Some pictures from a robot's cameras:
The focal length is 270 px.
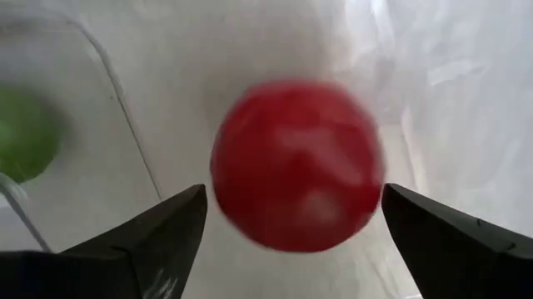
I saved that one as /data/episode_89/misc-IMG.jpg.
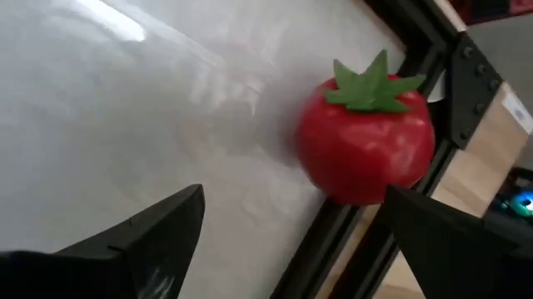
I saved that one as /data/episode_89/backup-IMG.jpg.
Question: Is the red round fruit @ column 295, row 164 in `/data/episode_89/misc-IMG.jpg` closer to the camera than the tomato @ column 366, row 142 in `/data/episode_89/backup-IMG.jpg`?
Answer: Yes

